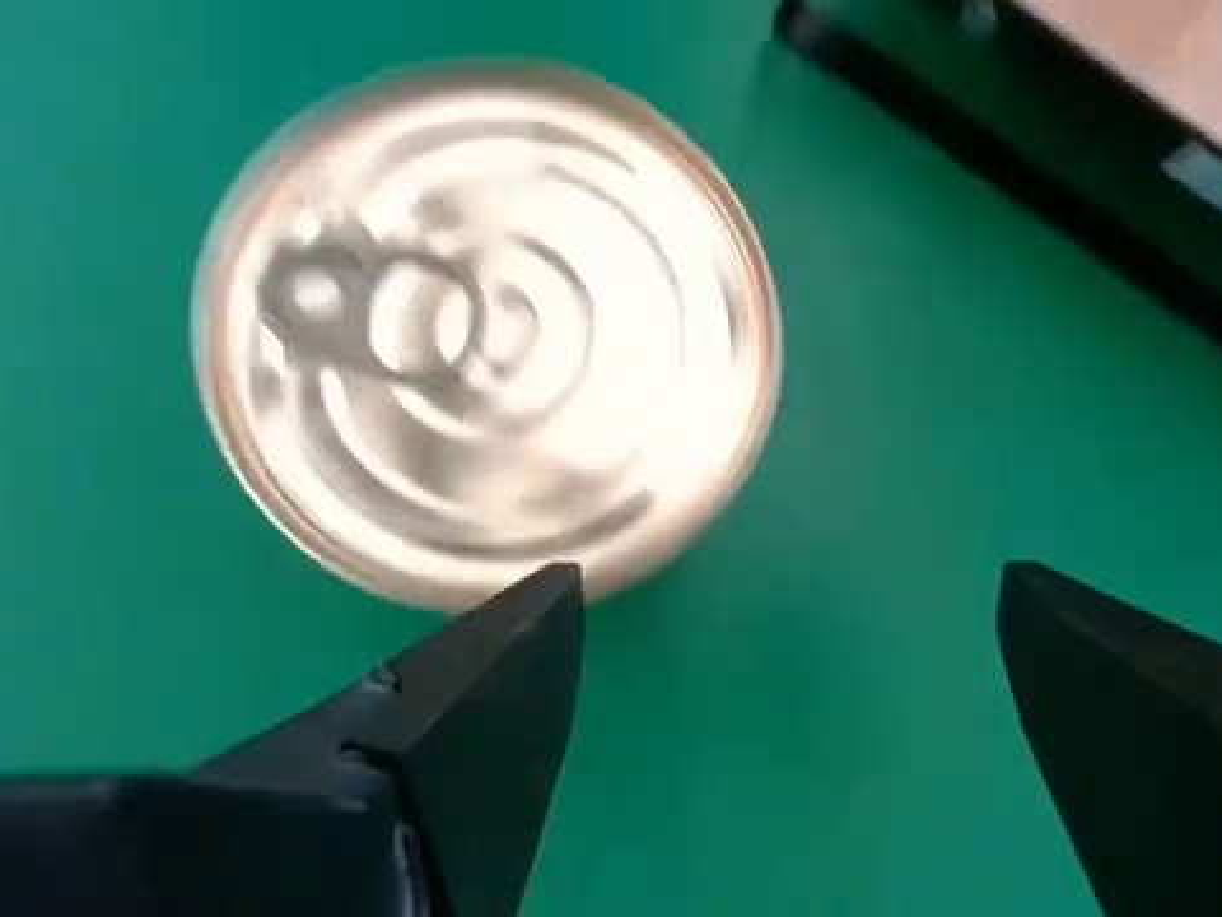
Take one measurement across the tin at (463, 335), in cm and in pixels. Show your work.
Real span ≈ 9.2 cm
Opposite edges: (194, 364), (774, 303)
Apparent span = √((774 - 194)² + (364 - 303)²) = 583 px
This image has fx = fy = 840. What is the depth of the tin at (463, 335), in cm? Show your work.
Distance from the camera = focal length · real span / apparent span = 840 · 9.2 / 583 = 13.3 cm
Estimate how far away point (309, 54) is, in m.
0.181
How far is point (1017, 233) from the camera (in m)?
0.196
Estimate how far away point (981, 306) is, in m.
0.193
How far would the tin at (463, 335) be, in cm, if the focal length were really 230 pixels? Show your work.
Distance from the camera = focal length · real span / apparent span = 230 · 9.2 / 583 = 3.6 cm
